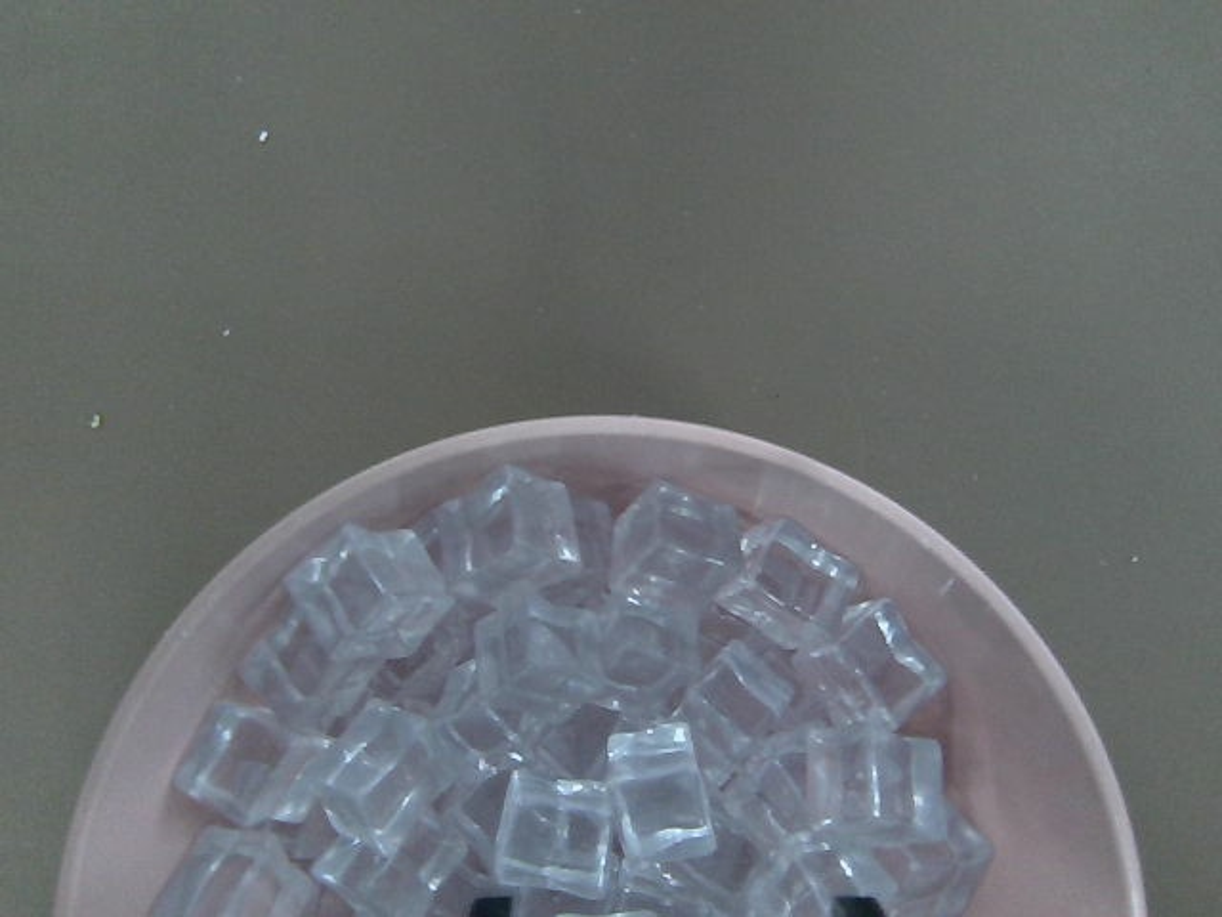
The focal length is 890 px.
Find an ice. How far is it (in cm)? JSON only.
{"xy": [655, 782], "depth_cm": 20.8}
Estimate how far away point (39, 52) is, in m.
0.270
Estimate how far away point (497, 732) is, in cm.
20.8
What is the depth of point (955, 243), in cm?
26.7
